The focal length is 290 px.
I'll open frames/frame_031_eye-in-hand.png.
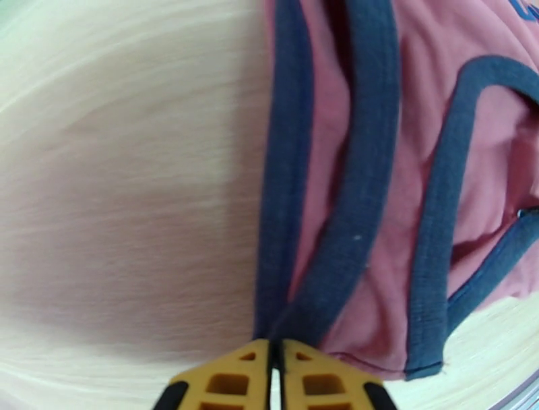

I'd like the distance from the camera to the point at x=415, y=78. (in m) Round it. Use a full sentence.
From the viewpoint of this photo, the point at x=415, y=78 is 0.10 metres away.
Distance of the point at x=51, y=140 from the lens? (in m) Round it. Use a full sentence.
The point at x=51, y=140 is at a depth of 0.11 metres.
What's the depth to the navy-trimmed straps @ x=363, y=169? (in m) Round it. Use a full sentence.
The image puts the navy-trimmed straps @ x=363, y=169 at a depth of 0.10 metres.
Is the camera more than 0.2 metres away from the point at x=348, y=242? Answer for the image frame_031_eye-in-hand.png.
no
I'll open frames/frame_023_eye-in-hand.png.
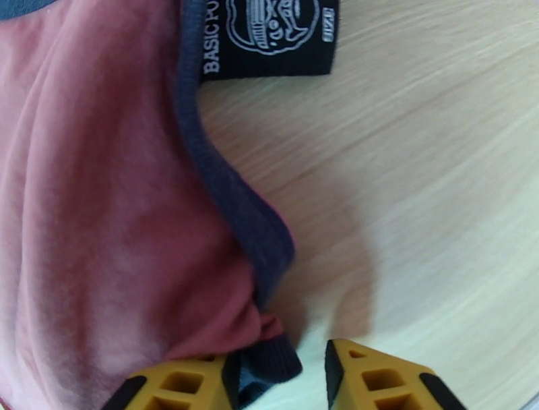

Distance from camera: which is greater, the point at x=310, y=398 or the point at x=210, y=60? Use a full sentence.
Ranking the point at x=310, y=398 and the point at x=210, y=60 by depth, the farther comes out as the point at x=310, y=398.
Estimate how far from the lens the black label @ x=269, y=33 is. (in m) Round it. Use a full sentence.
Judging by eye, the black label @ x=269, y=33 is 0.07 metres from the camera.
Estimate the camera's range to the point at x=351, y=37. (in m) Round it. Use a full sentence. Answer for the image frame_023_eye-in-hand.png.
Looking through the camera, the point at x=351, y=37 is about 0.07 metres away.
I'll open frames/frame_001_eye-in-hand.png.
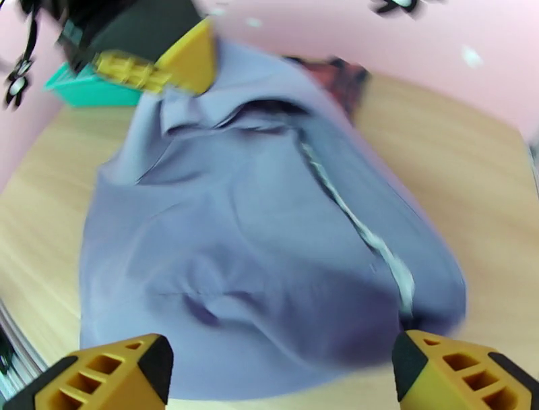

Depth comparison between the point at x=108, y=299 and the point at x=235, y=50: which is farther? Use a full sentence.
Of the point at x=108, y=299 and the point at x=235, y=50, the one farther from the camera is the point at x=108, y=299.
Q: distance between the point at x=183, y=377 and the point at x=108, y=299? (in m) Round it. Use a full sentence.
Measured in 3D, the distance from the point at x=183, y=377 to the point at x=108, y=299 is 0.13 metres.
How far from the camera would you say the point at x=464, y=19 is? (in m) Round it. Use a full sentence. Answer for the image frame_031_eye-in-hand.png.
The range from the camera to the point at x=464, y=19 is 0.10 metres.
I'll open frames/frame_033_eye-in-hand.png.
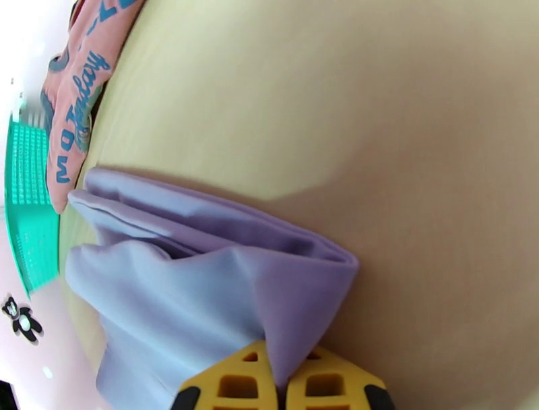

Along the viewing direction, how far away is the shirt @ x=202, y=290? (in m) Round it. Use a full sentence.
The shirt @ x=202, y=290 is at a depth of 0.10 metres.
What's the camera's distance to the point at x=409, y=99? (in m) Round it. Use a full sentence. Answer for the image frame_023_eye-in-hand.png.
Looking through the camera, the point at x=409, y=99 is about 0.08 metres away.
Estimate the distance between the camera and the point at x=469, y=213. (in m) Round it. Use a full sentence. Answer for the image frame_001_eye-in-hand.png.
Judging by eye, the point at x=469, y=213 is 0.32 metres from the camera.
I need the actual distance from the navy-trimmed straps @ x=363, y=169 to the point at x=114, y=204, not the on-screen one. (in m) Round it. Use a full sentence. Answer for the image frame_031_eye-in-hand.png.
From the navy-trimmed straps @ x=363, y=169 to the point at x=114, y=204 it is 0.10 metres.
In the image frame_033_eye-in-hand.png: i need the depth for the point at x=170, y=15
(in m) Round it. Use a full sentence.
From the lens, the point at x=170, y=15 is about 0.12 metres away.
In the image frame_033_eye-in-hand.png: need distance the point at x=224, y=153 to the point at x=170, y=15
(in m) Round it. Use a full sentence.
The distance of the point at x=224, y=153 from the point at x=170, y=15 is about 0.10 metres.
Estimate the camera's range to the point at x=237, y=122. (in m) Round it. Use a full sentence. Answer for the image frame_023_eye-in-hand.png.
The point at x=237, y=122 has a depth from the camera of 0.08 metres.
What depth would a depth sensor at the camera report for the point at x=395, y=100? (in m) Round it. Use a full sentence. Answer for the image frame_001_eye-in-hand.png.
The estimated depth of the point at x=395, y=100 from the camera is 0.44 metres.
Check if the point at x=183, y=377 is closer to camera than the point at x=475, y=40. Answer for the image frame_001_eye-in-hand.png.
yes
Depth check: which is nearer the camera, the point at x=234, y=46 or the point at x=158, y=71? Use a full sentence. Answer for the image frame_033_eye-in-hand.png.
In the depth comparison of the point at x=234, y=46 and the point at x=158, y=71, the closer one is the point at x=234, y=46.
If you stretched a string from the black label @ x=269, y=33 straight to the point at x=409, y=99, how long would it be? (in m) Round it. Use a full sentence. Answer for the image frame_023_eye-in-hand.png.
The real-world distance between the black label @ x=269, y=33 and the point at x=409, y=99 is approximately 0.05 metres.
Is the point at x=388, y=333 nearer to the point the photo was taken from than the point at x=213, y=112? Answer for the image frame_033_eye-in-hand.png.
yes
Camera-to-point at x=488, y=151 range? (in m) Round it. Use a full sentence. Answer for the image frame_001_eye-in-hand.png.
The camera's distance to the point at x=488, y=151 comes out to 0.38 metres.
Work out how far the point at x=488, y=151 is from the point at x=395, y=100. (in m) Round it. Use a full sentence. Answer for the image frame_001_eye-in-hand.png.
distance from the point at x=488, y=151 to the point at x=395, y=100 is roughly 0.19 metres
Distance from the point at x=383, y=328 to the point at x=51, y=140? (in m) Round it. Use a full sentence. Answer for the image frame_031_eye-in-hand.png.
The segment joining the point at x=51, y=140 and the point at x=383, y=328 has a length of 0.18 metres.
